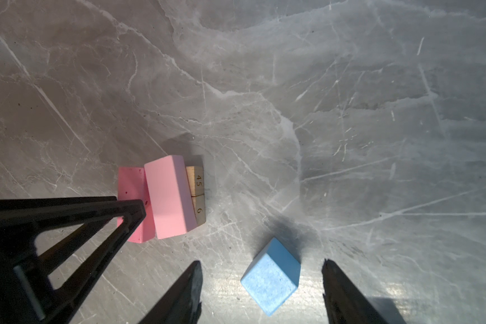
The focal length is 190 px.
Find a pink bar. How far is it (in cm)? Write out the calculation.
Location: (174, 216)
Edge pixels: (162, 158), (177, 235)
Size in the image = √((177 − 162)² + (235 − 158)²) = 78 px
Physical size ≈ 6.0 cm
Distance from the camera = focal length × physical size ÷ size in the image = 190 × 6.0 ÷ 78 = 14.6 cm
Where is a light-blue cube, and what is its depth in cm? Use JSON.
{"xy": [269, 280], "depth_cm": 12.9}
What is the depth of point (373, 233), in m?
0.138
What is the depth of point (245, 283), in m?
0.134
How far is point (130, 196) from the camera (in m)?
0.163
